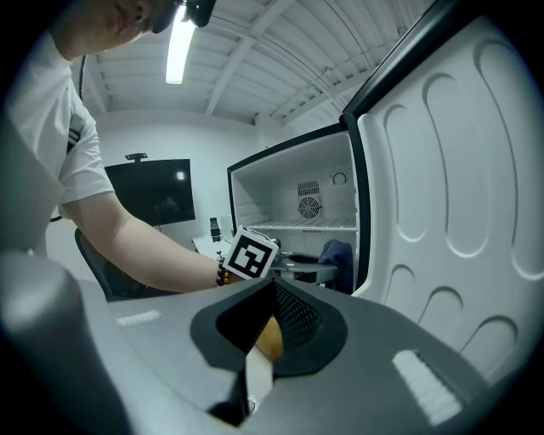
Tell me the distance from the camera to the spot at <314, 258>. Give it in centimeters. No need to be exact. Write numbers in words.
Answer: Twenty-five centimetres
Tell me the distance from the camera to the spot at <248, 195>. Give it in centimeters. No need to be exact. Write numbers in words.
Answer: Forty-eight centimetres
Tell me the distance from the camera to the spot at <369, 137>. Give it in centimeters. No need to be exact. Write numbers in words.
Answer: Thirteen centimetres
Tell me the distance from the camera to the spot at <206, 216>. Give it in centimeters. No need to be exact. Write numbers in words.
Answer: One hundred seventy-three centimetres
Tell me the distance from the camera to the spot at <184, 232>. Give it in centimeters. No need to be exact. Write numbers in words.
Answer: One hundred fifty-three centimetres
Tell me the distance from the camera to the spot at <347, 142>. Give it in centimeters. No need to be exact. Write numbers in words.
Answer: Twenty-three centimetres
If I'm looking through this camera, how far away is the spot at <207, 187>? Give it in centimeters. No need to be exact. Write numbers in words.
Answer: One hundred seventy-six centimetres
